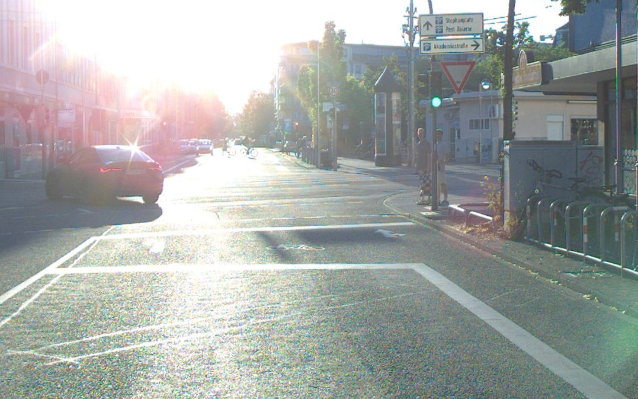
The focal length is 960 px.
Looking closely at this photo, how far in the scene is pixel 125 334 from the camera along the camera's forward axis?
7975 mm

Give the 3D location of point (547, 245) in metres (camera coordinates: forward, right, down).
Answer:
(13.69, 3.30, 0.65)

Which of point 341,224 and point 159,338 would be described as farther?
point 341,224

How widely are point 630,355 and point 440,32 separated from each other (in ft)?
50.6

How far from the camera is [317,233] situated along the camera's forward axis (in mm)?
16785

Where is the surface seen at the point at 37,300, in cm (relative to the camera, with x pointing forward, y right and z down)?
(995, -281, 96)

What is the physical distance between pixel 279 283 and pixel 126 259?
318cm

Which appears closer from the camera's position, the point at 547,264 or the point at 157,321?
the point at 157,321

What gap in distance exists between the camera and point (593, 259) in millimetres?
12121

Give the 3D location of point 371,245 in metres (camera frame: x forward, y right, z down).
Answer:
(14.89, 0.82, 0.68)

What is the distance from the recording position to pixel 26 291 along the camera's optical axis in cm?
1071

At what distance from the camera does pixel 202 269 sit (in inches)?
477

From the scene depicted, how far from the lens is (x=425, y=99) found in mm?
77587

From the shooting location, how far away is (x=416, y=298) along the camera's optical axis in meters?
9.77

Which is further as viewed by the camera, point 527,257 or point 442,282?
point 527,257

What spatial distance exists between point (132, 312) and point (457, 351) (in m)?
3.36

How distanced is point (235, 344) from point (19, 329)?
2053 mm

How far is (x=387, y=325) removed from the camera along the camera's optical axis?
8260mm

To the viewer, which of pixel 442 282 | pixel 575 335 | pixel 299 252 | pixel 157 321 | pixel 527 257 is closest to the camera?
pixel 575 335

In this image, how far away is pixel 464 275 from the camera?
1143cm

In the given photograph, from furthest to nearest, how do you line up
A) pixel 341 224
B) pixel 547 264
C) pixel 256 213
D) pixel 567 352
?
pixel 256 213
pixel 341 224
pixel 547 264
pixel 567 352

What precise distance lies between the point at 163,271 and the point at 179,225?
6.28 meters

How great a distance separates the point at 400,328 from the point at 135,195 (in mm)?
17340
